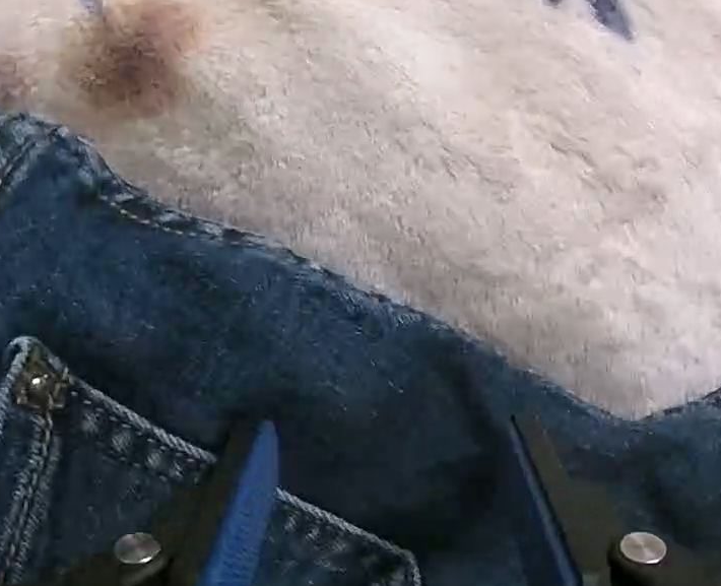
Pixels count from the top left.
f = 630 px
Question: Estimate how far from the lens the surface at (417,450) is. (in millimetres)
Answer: Somewhere near 120 mm.

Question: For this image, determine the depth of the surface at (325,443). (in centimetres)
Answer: I'd estimate 11.6 cm.

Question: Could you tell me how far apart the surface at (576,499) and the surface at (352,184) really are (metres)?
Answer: Best guess: 0.074 m.

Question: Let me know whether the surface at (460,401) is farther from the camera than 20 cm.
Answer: No

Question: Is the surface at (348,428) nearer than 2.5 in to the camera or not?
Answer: No

